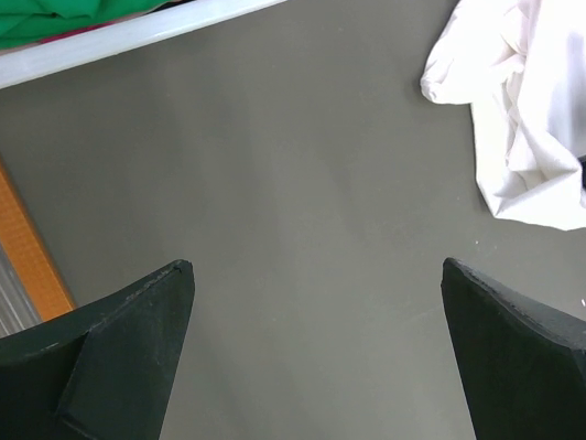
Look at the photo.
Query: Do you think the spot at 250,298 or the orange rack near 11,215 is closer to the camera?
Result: orange rack near 11,215
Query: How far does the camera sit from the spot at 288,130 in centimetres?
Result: 34.7
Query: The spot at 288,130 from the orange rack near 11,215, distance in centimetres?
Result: 20.4
